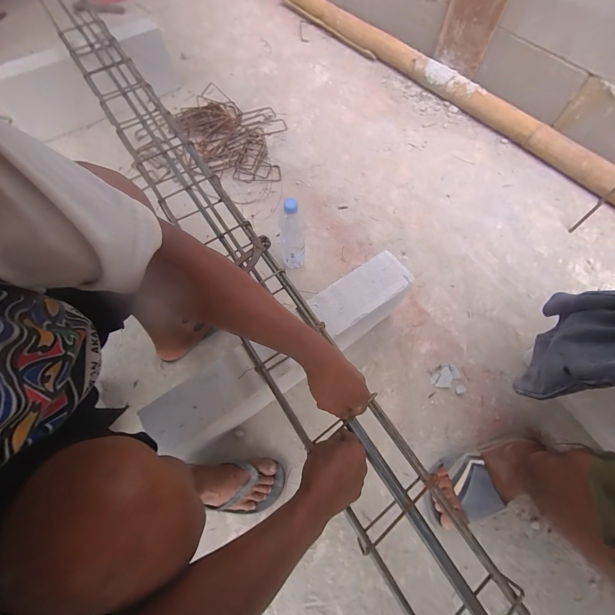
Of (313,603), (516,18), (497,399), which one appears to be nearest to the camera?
(313,603)

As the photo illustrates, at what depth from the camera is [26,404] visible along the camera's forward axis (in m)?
0.239

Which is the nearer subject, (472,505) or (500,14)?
(472,505)

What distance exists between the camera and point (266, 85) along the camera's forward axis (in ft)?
4.450

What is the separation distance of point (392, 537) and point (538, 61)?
1.494 meters

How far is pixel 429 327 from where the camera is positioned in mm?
789

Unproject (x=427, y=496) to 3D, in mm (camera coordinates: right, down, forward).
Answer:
(256, 403, 612)

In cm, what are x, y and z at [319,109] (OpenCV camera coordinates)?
(5.6, -90.8, 131.8)

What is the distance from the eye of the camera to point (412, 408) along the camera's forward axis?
709 mm

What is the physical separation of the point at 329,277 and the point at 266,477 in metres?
0.544

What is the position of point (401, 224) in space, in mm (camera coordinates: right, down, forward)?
(309, -273, 947)

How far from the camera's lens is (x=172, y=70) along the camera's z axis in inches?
51.64

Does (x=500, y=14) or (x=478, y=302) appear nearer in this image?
(x=478, y=302)

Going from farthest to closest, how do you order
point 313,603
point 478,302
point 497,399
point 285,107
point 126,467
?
point 285,107 > point 478,302 > point 497,399 > point 313,603 > point 126,467

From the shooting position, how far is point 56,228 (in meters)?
0.201

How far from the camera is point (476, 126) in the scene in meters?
1.123

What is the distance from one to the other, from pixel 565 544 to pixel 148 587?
788mm

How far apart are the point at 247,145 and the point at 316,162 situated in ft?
0.910

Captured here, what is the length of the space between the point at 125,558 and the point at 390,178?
3.773ft

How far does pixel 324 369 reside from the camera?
13.05 inches

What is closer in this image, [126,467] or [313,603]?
[126,467]

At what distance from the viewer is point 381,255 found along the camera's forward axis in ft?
2.092

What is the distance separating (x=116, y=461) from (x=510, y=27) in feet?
5.164
